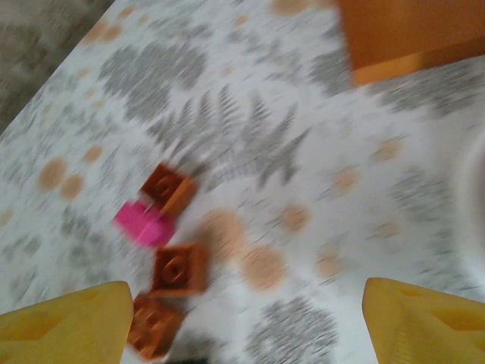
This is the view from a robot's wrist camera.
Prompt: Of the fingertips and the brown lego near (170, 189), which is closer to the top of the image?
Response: The brown lego near (170, 189) is closer to the top edge than the fingertips.

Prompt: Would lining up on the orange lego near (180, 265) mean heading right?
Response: no

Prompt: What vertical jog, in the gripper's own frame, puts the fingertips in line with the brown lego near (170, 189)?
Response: The gripper's vertical error to the brown lego near (170, 189), expressed in its own frame, is 28 mm down.

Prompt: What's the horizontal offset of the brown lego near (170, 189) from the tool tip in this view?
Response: 56 mm to the left, roughly.

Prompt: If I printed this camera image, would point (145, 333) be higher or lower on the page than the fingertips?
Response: Point (145, 333) is lower in the camera image.

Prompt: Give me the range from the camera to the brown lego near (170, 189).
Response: The depth is 223 mm.

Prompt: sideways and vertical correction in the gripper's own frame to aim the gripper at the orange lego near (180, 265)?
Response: Go 43 mm to the left and 61 mm down.

